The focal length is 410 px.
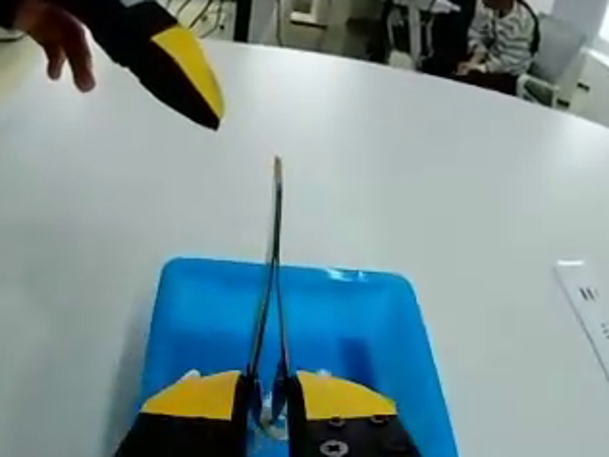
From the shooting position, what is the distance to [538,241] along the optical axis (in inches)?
13.65

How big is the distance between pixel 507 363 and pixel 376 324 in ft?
0.349

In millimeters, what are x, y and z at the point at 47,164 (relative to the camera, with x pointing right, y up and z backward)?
(-215, 50, -291)

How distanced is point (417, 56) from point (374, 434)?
226.1cm

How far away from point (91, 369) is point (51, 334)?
0.033 meters

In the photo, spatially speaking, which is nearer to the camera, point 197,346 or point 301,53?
point 197,346

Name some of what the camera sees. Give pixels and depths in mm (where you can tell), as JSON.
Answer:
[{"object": "tweezers", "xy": [274, 263]}, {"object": "container", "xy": [222, 309], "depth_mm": 201}]

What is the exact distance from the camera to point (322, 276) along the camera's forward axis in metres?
0.199

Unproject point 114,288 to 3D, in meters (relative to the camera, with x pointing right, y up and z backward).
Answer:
(-0.112, -0.038, -0.223)

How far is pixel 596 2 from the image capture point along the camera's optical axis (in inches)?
113.54

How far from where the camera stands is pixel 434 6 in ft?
6.024

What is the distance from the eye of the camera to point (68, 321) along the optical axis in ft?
0.650

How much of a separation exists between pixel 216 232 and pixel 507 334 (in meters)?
0.218

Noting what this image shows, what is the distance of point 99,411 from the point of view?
0.547 ft

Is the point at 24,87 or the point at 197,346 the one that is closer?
the point at 197,346

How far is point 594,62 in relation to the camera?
7.849ft

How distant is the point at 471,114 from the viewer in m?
0.556
